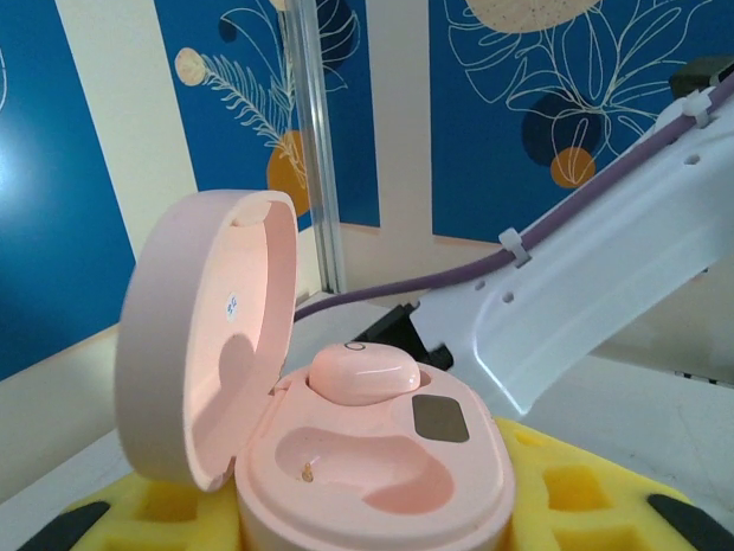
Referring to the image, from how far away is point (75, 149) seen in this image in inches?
21.74

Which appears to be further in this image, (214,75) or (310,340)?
(310,340)

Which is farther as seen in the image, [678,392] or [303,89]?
[303,89]

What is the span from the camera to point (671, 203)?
0.183 meters

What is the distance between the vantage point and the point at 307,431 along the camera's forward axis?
0.240ft

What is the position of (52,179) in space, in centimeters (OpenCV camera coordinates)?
(-36.5, -11.1, 53.7)

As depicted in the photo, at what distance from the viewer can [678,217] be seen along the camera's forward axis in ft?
0.605

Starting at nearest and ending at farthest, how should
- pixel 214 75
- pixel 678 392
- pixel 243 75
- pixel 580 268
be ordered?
1. pixel 580 268
2. pixel 678 392
3. pixel 214 75
4. pixel 243 75

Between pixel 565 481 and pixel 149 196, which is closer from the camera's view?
pixel 565 481

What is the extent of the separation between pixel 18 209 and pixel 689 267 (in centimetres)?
61.8

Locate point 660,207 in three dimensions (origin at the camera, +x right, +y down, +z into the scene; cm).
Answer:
(11.7, -2.7, 18.3)

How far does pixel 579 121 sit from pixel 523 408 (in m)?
0.573

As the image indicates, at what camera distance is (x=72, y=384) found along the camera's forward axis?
0.592 metres

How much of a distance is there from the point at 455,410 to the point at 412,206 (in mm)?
789

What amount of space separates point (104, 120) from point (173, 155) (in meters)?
0.102

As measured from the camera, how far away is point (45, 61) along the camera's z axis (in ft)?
1.680

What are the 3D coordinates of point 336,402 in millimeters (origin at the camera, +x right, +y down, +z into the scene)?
(-5, 23, 83)

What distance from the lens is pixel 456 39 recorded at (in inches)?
27.43

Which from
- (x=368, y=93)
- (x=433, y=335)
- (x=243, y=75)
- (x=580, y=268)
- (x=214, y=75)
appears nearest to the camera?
(x=580, y=268)

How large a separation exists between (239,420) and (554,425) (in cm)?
57.2

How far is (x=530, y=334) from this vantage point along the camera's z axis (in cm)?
19.5

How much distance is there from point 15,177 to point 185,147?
221 mm

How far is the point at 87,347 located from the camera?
601mm
